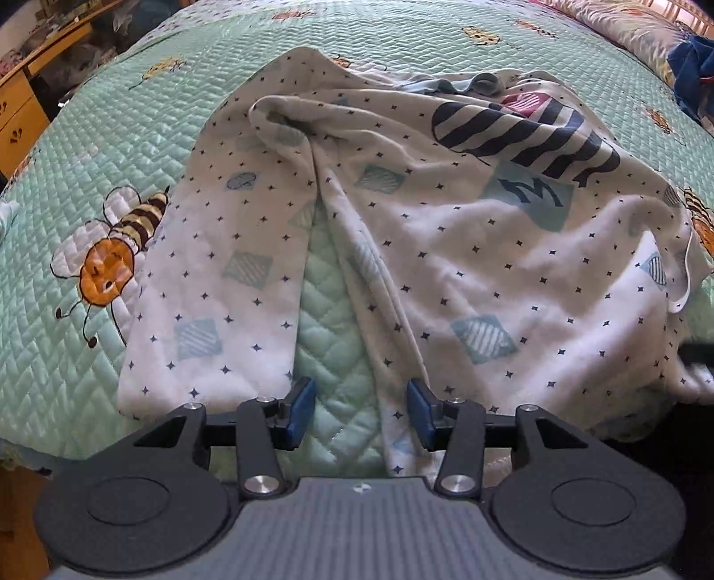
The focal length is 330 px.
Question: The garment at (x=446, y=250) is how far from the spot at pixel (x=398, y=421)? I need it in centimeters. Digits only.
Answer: 9.1

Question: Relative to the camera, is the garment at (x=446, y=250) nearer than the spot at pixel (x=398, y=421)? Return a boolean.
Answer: False

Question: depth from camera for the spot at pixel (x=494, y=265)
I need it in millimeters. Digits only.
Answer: 167

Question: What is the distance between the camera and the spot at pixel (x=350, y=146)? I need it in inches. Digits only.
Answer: 8.8

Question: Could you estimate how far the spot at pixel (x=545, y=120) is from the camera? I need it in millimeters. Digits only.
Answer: 217

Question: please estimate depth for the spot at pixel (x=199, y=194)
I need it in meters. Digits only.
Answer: 0.216

